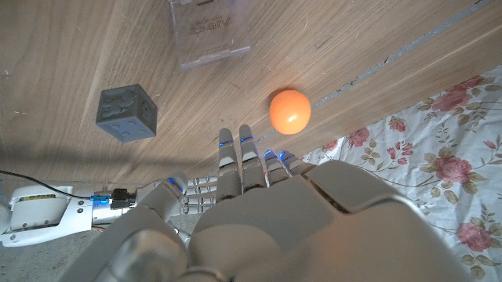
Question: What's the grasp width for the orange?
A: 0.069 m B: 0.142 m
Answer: A

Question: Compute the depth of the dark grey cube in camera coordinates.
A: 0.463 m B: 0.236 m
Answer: B

